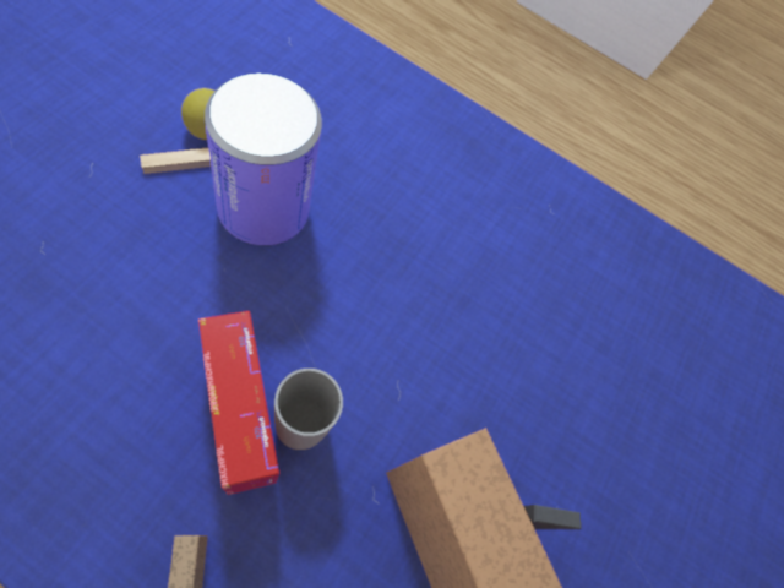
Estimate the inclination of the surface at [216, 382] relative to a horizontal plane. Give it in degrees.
0°

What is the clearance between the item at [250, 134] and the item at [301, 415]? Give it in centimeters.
12 centimetres

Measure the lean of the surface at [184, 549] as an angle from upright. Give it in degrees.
90°

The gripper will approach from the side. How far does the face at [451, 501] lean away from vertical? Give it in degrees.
89°

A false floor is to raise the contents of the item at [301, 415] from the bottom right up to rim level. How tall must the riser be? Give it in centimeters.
7 centimetres

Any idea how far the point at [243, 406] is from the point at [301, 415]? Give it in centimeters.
7 centimetres

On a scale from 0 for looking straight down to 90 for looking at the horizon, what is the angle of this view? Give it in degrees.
28°

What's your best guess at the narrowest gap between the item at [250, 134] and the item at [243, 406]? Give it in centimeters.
8 centimetres

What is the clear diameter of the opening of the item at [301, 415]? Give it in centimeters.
4 centimetres

